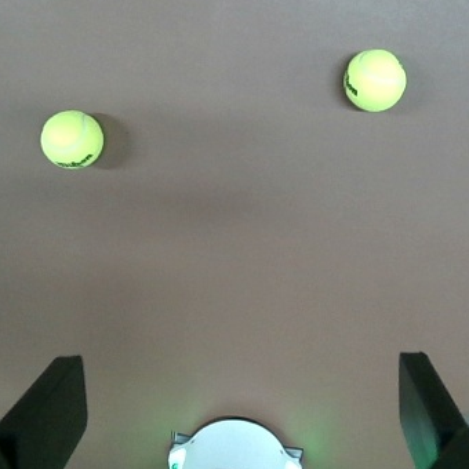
**Tell me the distance from the viewpoint to the ball at pixel (x=71, y=133). Report lengths in cm. Number only.**
59.0

**Let's figure out how wide the ball at pixel (x=71, y=133) is. Report lengths in cm. Number only.**
6.7

